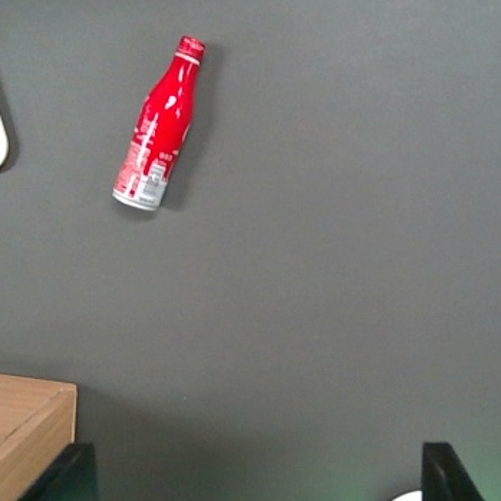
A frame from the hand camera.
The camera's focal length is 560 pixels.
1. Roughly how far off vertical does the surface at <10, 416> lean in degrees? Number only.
2
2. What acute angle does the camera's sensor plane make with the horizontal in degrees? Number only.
9
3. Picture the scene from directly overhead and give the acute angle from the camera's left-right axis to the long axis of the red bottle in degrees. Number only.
69
